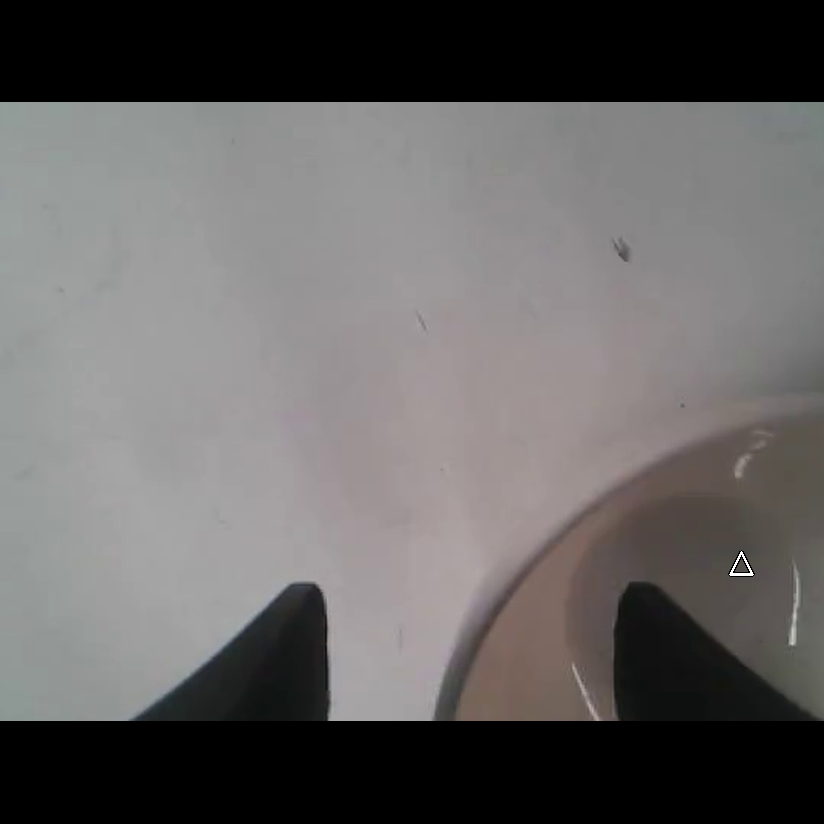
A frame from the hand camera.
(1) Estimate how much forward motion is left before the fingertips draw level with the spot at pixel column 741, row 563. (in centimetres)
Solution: about 4.0 cm
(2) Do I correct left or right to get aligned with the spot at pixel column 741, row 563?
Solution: right
